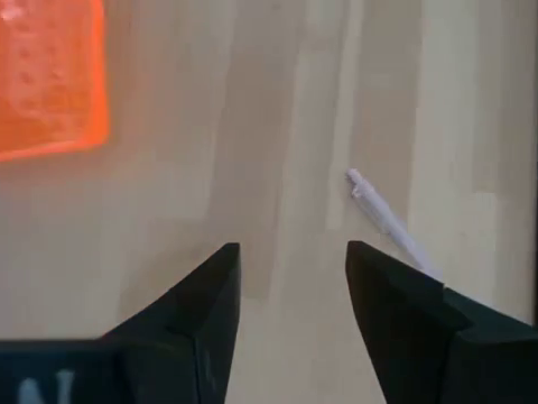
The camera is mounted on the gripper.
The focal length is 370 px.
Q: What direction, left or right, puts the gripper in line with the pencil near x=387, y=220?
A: right
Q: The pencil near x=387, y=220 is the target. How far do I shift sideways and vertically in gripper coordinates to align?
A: 7.8 cm to the right, 4.5 cm down.
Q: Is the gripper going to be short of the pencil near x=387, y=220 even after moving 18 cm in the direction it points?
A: No.
